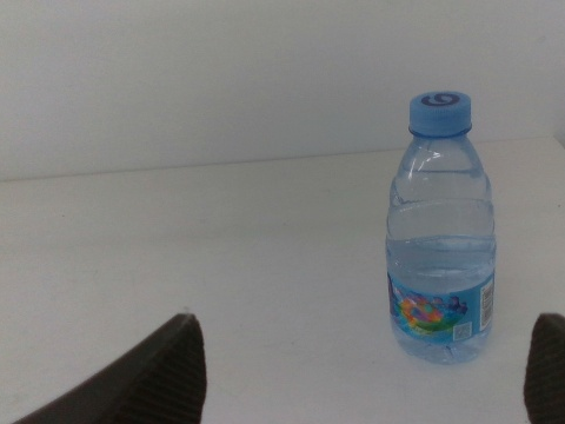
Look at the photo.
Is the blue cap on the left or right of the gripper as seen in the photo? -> Right
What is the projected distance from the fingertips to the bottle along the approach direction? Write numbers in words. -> One hundred sixty-three millimetres
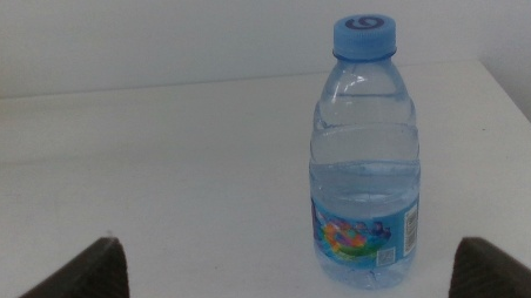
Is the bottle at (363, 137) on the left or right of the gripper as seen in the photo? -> Right
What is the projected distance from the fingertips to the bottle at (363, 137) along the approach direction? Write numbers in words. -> One hundred sixty-one millimetres
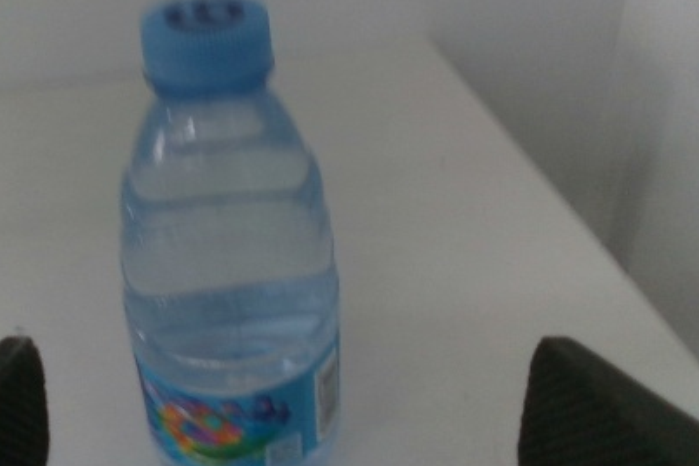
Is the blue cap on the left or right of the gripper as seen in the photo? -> Left
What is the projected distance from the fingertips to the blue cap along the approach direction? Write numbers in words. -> Sixty-nine millimetres
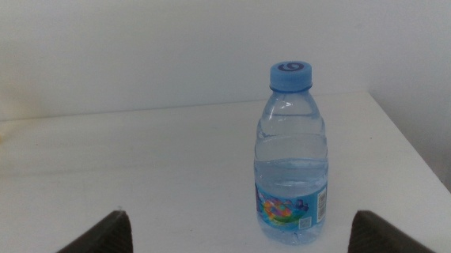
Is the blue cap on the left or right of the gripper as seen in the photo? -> Right
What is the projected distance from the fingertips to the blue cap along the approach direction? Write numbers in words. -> One hundred fifty-four millimetres
